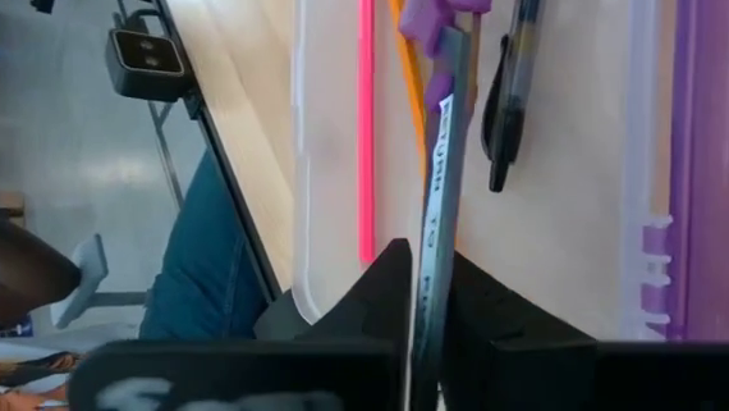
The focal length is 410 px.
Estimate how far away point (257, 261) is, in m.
0.269
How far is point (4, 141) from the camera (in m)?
4.142
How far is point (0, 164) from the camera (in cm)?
423.2
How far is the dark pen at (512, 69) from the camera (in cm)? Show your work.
True size ≈ 1.2 cm
Edges: (498, 67), (531, 72)
Size in pixels = √((531 − 498)² + (72 − 67)²) = 33 px
Depth = focal length × true size ÷ size in pixels = 410 × 1.2 ÷ 33 = 14.9 cm
